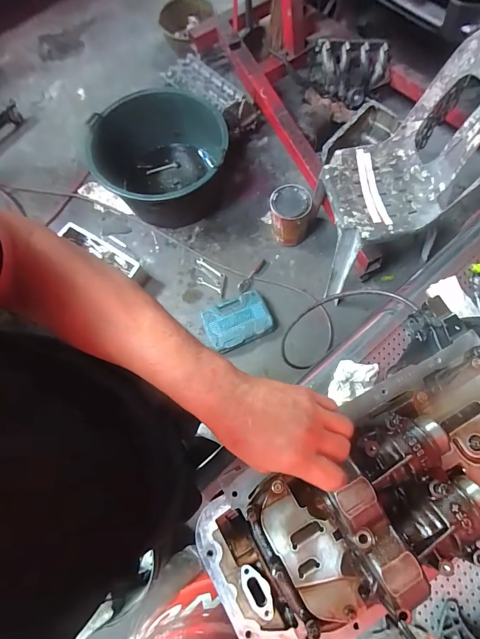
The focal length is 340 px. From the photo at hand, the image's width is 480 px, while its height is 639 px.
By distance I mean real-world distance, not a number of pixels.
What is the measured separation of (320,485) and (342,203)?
1.092 m

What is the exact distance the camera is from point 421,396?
1.311 ft

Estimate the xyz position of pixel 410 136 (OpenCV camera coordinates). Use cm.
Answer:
(60.0, -62.7, 120.0)

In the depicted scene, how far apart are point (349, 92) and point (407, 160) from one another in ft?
3.111

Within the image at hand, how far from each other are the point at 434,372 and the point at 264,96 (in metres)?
1.920

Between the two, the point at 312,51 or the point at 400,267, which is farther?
the point at 312,51

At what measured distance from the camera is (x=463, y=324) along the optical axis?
0.478 m

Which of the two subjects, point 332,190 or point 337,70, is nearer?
point 332,190

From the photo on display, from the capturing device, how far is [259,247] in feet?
5.391

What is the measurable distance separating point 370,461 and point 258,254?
1.378m

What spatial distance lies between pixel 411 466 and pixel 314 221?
146.4 centimetres

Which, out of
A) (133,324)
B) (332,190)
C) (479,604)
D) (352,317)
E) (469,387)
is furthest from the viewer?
(352,317)

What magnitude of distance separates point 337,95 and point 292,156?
49.5cm

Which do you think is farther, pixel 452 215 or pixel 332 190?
pixel 452 215

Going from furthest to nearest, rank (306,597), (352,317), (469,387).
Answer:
(352,317) → (469,387) → (306,597)

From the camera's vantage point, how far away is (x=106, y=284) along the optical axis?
311mm

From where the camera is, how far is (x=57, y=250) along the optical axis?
31.5cm

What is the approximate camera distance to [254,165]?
186.3cm

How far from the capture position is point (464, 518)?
301 mm

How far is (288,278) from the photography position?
1567mm

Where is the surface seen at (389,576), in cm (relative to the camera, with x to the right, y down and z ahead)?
(14.0, 24.0, 28.0)

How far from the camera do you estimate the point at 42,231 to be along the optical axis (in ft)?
1.043

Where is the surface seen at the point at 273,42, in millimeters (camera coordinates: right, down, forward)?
(179, -1348, 1820)
